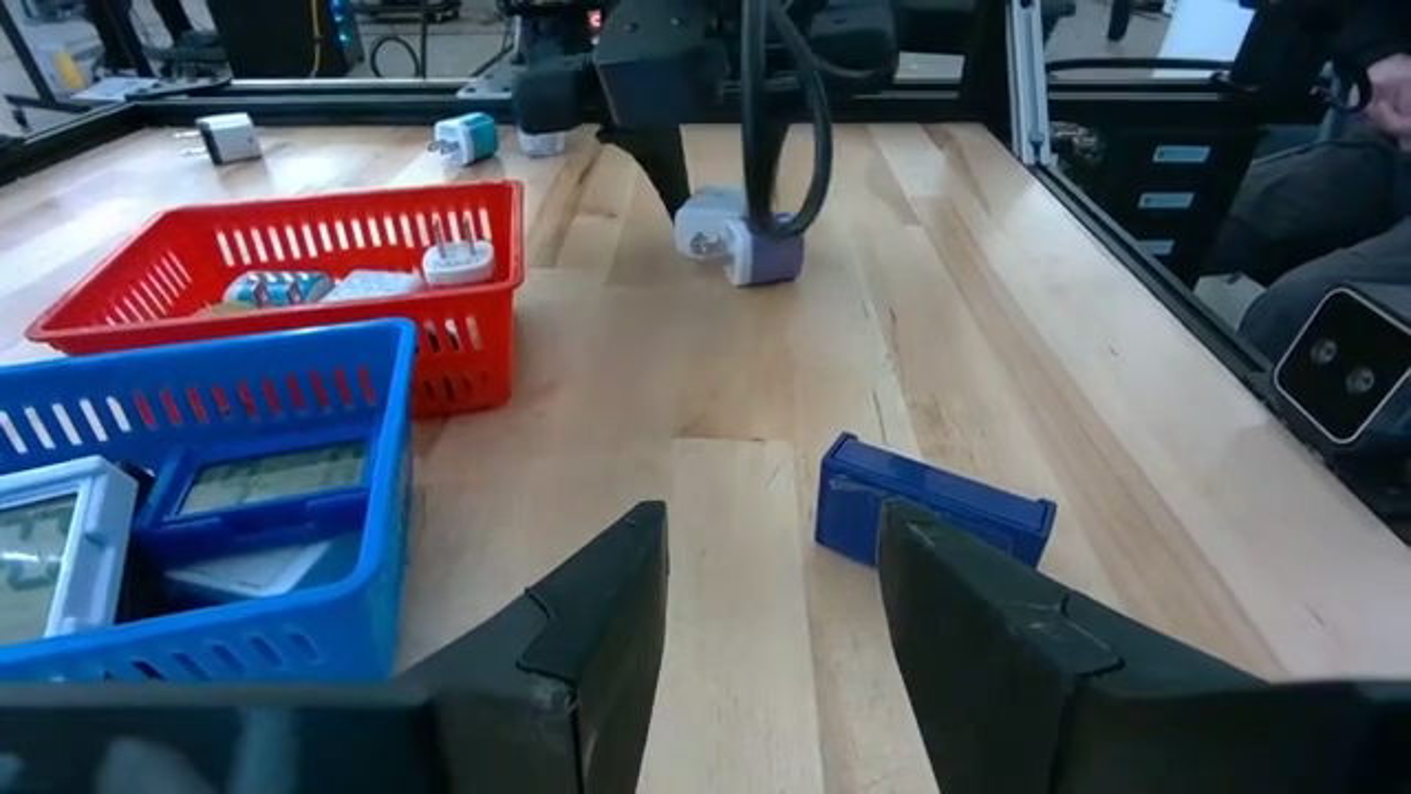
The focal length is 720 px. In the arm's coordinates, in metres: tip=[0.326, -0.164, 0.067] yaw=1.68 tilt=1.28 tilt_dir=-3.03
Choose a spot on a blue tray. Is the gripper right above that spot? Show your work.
Blue tray: pixel (144, 404)
Where the gripper would land: below the picture
Gap right in the picture ≈ -0.182 m
Gap up in the picture ≈ 0.093 m
Picture right, in the arm's axes = (cos(yaw), sin(yaw)) = (cos(1.68), sin(1.68)) = (-0.109, 0.994)
Picture up, in the arm's axes = (-sin(yaw), cos(yaw)) = (-0.994, -0.109)
Move = gap right * picture right + gap up * picture up = -0.182 * (-0.109, 0.994) + 0.093 * (-0.994, -0.109) = (-0.073, -0.191) m
Goal = tip + move = (0.326, -0.164) + (-0.073, -0.191) = (0.253, -0.355) m
Distance to move = sqrt((-0.073)^2 + (-0.191)^2) = 0.204 m
Lined up (within 0.02 m)? 0.204 >= 0.02, so no
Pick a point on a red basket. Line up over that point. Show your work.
Red basket: pixel (345, 232)
Where the gripper would land: below the picture
Gap right in the picture ≈ -0.177 m
Gap up in the picture ≈ 0.227 m
Picture right, in the arm's axes = (cos(yaw), sin(yaw)) = (cos(1.68), sin(1.68)) = (-0.109, 0.994)
Picture up, in the arm's axes = (-sin(yaw), cos(yaw)) = (-0.994, -0.109)
Move = gap right * picture right + gap up * picture up = -0.177 * (-0.109, 0.994) + 0.227 * (-0.994, -0.109) = (-0.206, -0.201) m
Goal = tip + move = (0.326, -0.164) + (-0.206, -0.201) = (0.120, -0.365) m
Distance to move = sqrt((-0.206)^2 + (-0.201)^2) = 0.288 m
Lined up before moving (within 0.02 m)? 0.288 >= 0.02, so no
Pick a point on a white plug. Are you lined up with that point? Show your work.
White plug: pixel (457, 261)
Where the gripper would land: below the picture
Gap right in the picture ≈ -0.121 m
Gap up in the picture ≈ 0.206 m
Picture right, in the arm's axes = (cos(yaw), sin(yaw)) = (cos(1.68), sin(1.68)) = (-0.109, 0.994)
Picture up, in the arm's axes = (-sin(yaw), cos(yaw)) = (-0.994, -0.109)
Move = gap right * picture right + gap up * picture up = -0.121 * (-0.109, 0.994) + 0.206 * (-0.994, -0.109) = (-0.192, -0.143) m
Goal = tip + move = (0.326, -0.164) + (-0.192, -0.143) = (0.134, -0.307) m
Distance to move = sqrt((-0.192)^2 + (-0.143)^2) = 0.239 m
Lined up (within 0.02 m)? 0.239 >= 0.02, so no
